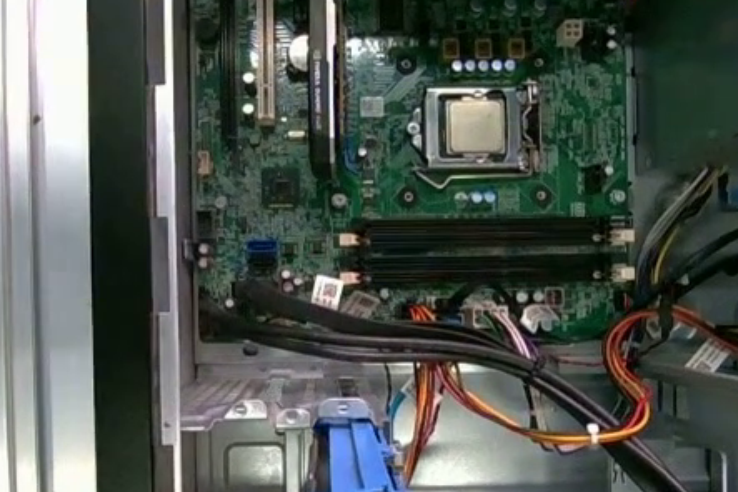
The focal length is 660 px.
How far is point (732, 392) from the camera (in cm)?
28.0
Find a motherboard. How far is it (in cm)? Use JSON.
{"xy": [410, 77], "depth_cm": 36.9}
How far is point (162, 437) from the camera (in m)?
0.220
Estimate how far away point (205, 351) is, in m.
0.377
